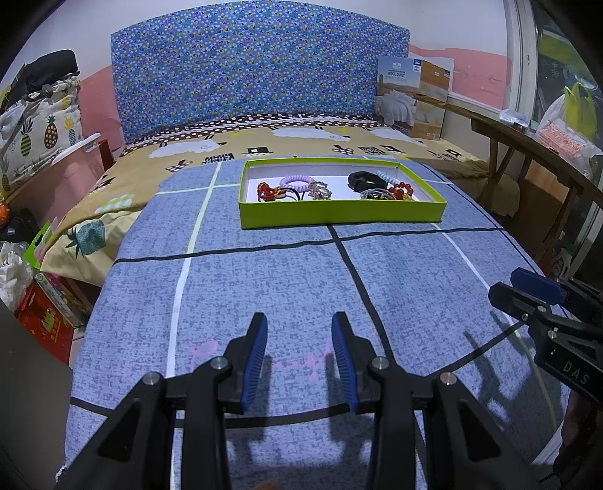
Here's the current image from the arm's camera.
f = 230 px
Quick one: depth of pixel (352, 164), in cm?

36.9cm

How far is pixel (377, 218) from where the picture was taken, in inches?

10.6in

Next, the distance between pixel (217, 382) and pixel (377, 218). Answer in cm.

25.4cm

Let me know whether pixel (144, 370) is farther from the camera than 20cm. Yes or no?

no

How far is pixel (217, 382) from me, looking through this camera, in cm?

6.8cm

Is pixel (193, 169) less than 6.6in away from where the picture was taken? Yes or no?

no

